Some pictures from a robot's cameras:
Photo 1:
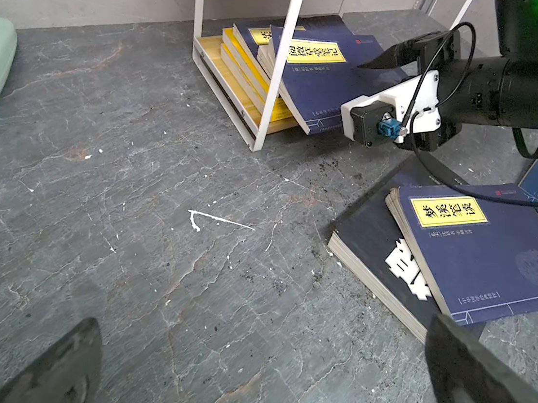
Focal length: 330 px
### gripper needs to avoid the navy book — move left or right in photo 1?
left

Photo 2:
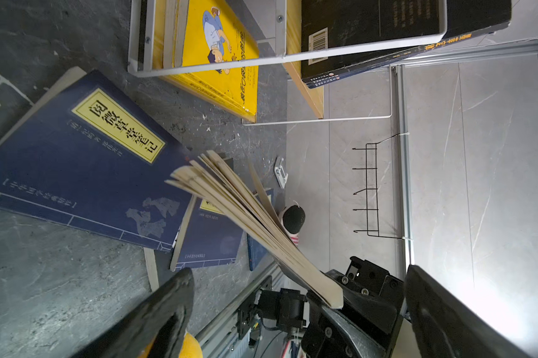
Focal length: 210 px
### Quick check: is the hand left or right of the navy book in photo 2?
right

